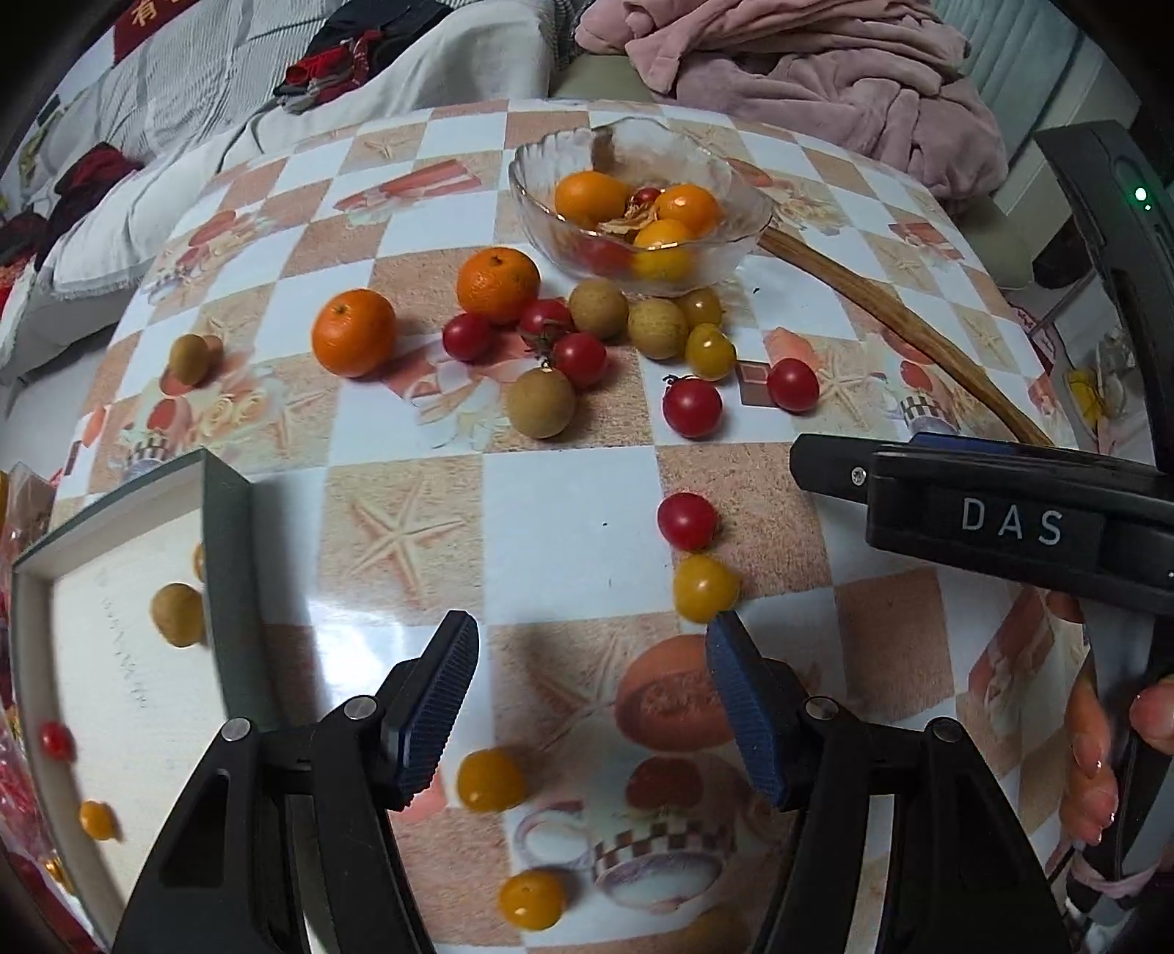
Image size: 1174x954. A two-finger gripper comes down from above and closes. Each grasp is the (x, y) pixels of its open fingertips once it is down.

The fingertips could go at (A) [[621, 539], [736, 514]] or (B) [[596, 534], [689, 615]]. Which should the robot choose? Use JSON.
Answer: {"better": "A", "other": "misses"}

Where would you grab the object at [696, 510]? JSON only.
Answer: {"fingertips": [[637, 487], [724, 567]]}

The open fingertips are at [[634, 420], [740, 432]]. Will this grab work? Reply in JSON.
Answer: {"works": true}

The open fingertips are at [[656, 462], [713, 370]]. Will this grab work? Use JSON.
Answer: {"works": false, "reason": "blocked"}

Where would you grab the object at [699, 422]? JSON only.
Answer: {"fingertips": [[632, 387], [736, 442]]}

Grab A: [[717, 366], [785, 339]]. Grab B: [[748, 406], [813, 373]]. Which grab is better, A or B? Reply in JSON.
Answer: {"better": "B", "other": "misses"}

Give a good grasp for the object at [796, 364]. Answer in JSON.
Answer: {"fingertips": [[781, 346], [795, 448]]}

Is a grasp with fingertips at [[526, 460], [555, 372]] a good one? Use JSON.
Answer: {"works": false, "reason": "blocked"}

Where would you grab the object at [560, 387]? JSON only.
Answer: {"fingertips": [[488, 416], [594, 412]]}

